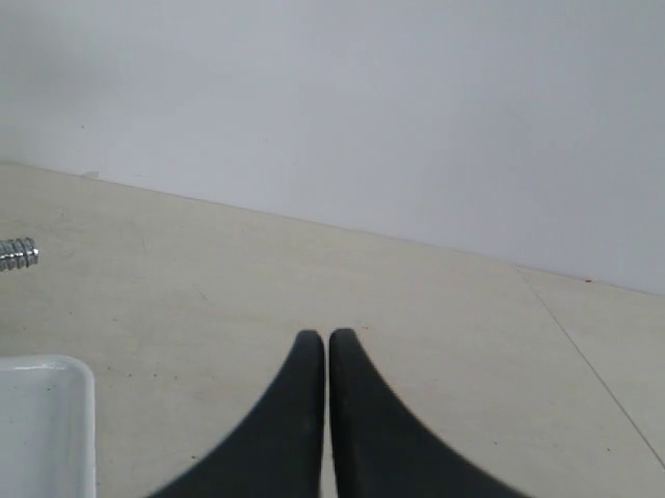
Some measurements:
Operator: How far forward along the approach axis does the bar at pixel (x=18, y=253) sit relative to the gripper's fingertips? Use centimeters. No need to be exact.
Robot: Estimated 27 cm.
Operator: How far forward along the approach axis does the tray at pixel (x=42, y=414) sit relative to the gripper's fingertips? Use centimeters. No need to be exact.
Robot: Estimated 17 cm.
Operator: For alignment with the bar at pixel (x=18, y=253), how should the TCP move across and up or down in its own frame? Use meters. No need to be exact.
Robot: In the gripper frame, pointing the fingers straight at the bar at pixel (x=18, y=253) calls for a shift of 0.24 m to the left and 0.09 m down.
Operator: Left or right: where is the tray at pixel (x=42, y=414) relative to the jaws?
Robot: Left for the tray at pixel (x=42, y=414).
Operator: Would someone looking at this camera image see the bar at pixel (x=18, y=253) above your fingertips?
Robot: Yes.
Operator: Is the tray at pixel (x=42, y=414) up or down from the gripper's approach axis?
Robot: To aim directly at the tray at pixel (x=42, y=414), the end effector must shift, in its own frame, down.
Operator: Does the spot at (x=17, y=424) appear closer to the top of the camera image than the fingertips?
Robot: No.
